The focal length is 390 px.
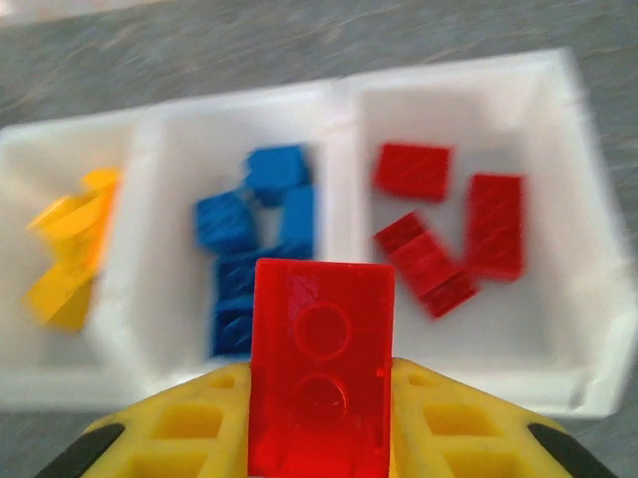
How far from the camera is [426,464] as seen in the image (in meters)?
0.054

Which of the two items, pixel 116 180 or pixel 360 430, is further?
pixel 116 180

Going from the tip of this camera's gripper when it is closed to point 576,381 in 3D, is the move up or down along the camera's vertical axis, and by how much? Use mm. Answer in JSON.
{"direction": "down", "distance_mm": 32}

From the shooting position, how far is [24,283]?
10.59 inches

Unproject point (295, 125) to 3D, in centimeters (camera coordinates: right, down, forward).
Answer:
(-1.8, -7.1, 25.1)

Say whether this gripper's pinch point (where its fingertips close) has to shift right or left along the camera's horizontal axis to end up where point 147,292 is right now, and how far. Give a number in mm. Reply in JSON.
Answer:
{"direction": "left", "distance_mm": 97}

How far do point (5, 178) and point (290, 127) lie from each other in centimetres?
19.7

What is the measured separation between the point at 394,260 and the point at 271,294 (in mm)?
165

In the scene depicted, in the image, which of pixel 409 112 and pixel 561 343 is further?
pixel 409 112

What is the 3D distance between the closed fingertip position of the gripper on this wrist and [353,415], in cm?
1.5

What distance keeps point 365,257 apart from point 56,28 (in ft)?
1.581

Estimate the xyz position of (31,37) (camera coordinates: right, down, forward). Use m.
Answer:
(-0.334, -0.228, 0.443)

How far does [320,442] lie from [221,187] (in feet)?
0.822

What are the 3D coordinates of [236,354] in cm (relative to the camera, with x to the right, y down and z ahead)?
(-4.7, 6.5, 21.4)

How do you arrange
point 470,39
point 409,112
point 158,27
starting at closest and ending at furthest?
1. point 409,112
2. point 470,39
3. point 158,27

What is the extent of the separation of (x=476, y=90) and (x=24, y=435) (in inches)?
14.45

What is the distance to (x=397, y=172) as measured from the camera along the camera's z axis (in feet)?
0.841

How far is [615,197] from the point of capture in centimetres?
24.8

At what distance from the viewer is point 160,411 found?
6.7 cm

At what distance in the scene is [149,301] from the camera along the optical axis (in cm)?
21.3

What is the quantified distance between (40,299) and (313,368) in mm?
263

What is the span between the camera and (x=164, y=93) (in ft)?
1.195

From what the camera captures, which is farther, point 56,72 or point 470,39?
point 56,72

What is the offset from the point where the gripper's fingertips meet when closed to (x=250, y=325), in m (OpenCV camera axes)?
(-0.041, 0.015, 0.125)

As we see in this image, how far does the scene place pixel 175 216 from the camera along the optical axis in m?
0.247

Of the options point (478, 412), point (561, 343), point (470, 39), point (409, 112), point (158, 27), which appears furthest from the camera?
point (158, 27)

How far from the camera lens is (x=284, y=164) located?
0.263 meters
